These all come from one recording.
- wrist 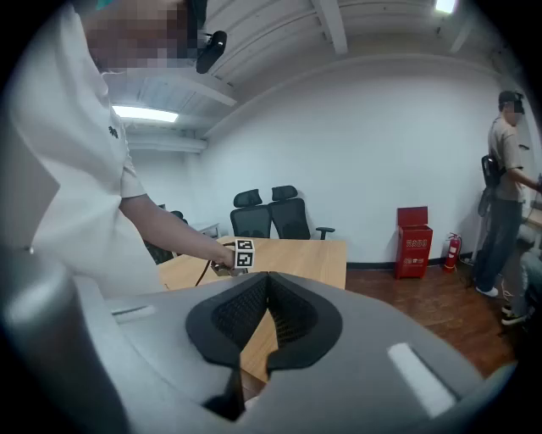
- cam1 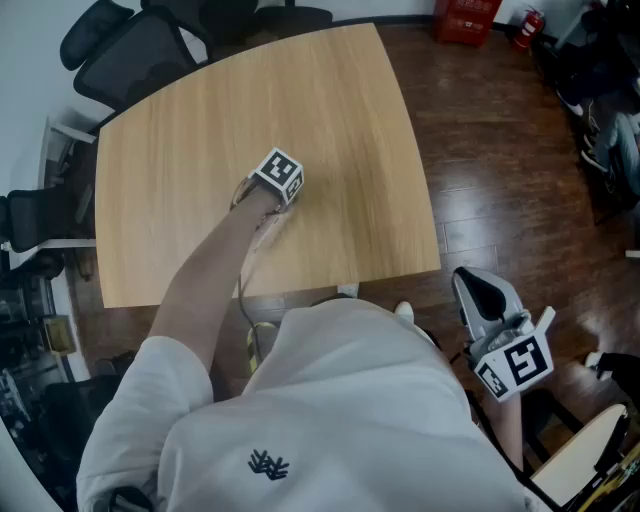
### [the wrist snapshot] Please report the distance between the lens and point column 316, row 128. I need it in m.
1.11

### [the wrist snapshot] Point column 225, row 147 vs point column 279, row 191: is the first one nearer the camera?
no

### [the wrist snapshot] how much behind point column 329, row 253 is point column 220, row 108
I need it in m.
0.85

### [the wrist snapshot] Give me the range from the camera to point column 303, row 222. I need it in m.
1.34

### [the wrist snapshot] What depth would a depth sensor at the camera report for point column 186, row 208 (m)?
1.91

